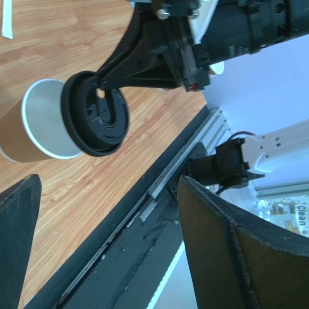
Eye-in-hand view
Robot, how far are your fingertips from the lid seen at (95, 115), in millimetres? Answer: It's 148 mm.
